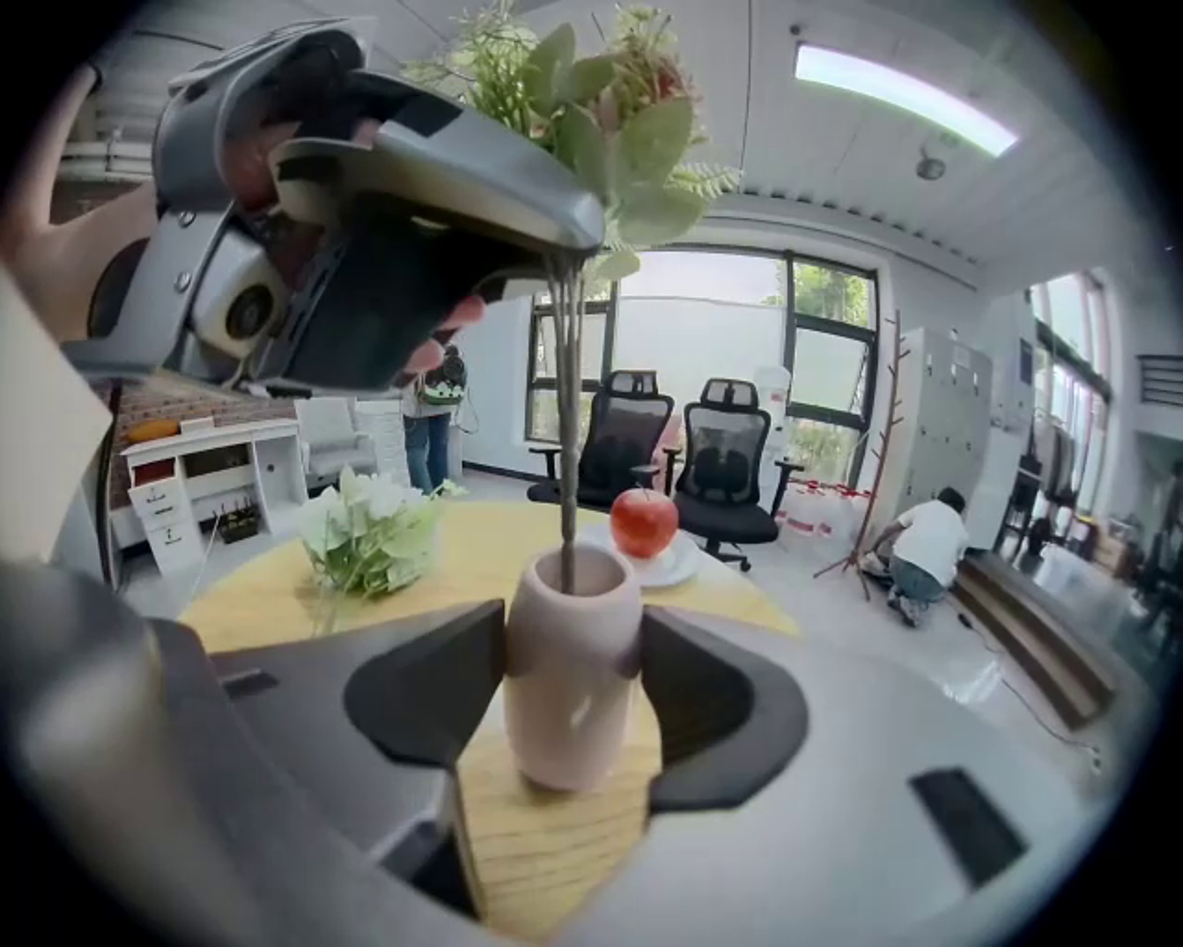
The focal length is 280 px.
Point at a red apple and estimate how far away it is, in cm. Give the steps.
Position in the image: (642, 518)
Endpoints: (610, 523), (677, 523)
Span in the image = 677 − 610 = 67 px
Real span ≈ 7.3 cm
Depth = focal length × real span / span in the image = 280 × 7.3 / 67 = 30.5 cm
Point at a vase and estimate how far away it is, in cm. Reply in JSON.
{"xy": [573, 650], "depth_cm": 7.3}
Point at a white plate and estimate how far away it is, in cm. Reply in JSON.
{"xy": [679, 561], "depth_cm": 30.5}
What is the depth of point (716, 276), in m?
2.164
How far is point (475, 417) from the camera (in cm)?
309.3
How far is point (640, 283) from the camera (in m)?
2.411
